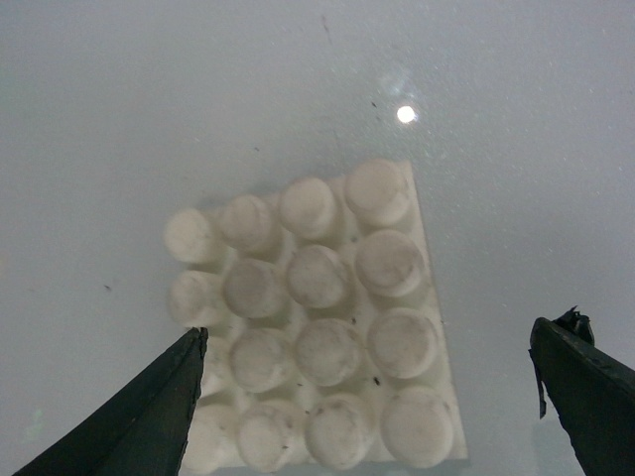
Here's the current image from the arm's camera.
Query: Report the depth value at the spot at [320, 150]. Reply in plain English.
Result: The distance from the camera to the spot at [320, 150] is 20.0 centimetres.
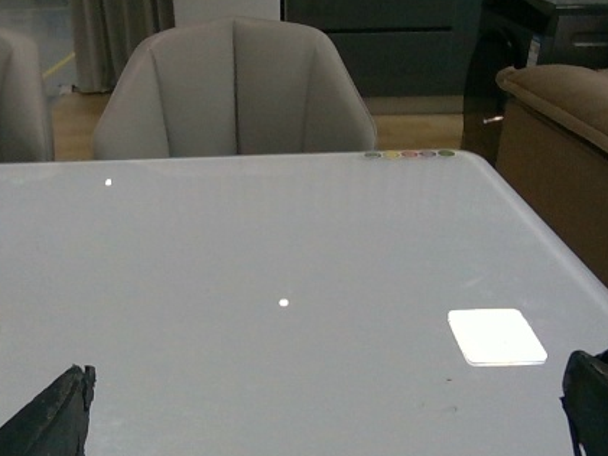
Query: Report the depth value at the spot at [345, 246]. Reply in plain English.
Result: The distance from the camera to the spot at [345, 246] is 66.0 centimetres.
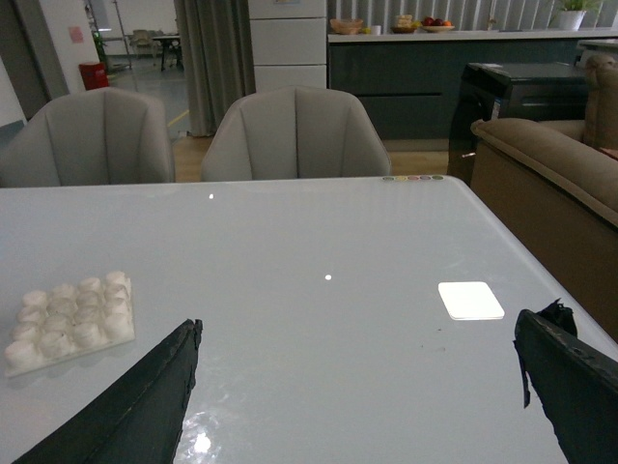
Query: Report the depth value at the spot at [372, 396]. Reply in plain English.
Result: The distance from the camera to the spot at [372, 396] is 38.5 centimetres.
